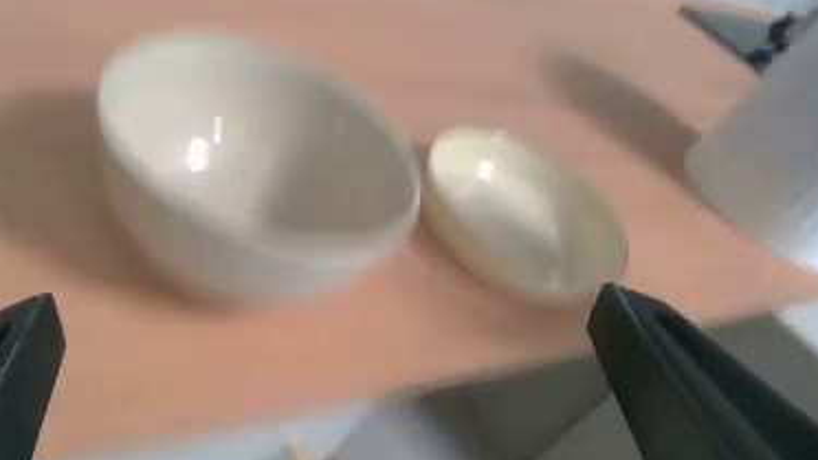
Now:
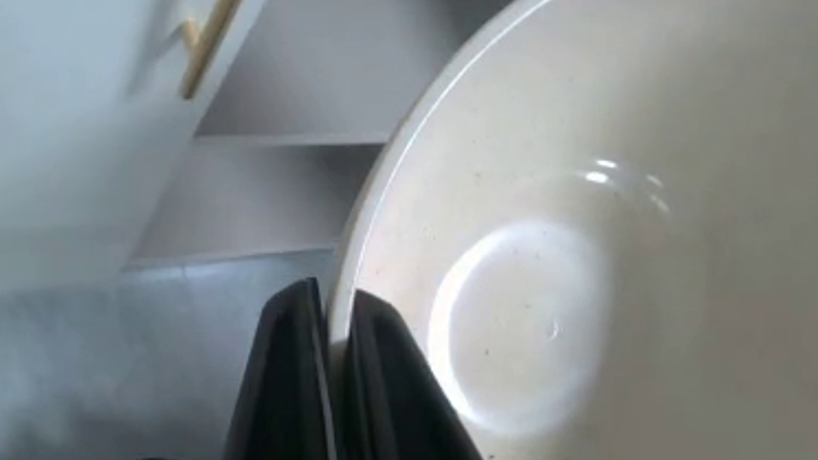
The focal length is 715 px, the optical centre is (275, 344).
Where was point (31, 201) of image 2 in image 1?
out of view
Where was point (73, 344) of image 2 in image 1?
out of view
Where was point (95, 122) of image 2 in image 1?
out of view
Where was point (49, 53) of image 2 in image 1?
out of view
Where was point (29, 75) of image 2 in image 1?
out of view
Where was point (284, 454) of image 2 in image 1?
on the gripper
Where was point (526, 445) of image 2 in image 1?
out of view
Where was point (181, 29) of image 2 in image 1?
out of view
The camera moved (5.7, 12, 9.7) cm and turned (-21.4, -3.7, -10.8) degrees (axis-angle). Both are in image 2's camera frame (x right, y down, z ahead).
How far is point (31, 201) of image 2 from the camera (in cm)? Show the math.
In image 1: out of view, so can't triangulate
Depth ≈ 58.5 cm
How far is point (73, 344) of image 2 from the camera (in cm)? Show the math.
In image 1: out of view, so can't triangulate
Depth ≈ 92.1 cm
